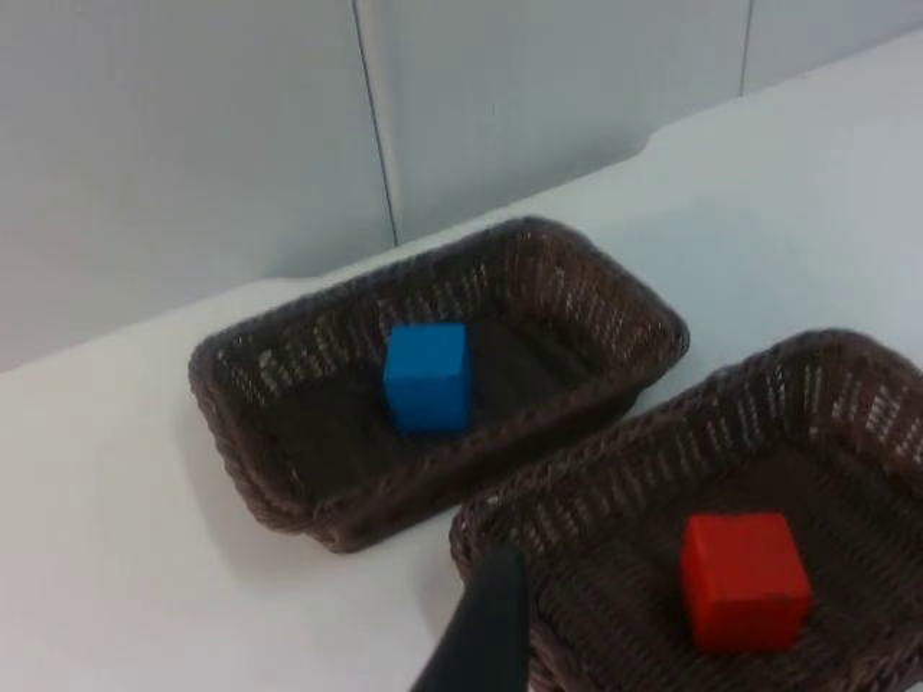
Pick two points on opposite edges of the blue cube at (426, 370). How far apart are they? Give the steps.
Actual span ≈ 7.3 cm
Edges: (426, 323), (426, 434)
Apparent span = 434 − 323 = 111 px
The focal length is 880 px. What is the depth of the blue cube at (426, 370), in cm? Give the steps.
Depth = focal length × actual span ÷ apparent span = 880 × 7.3 ÷ 111 = 57.9 cm
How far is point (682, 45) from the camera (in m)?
0.864
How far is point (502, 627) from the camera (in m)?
0.091
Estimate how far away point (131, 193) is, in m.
0.672
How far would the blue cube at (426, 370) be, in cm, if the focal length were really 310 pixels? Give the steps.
Depth = focal length × actual span ÷ apparent span = 310 × 7.3 ÷ 111 = 20.4 cm
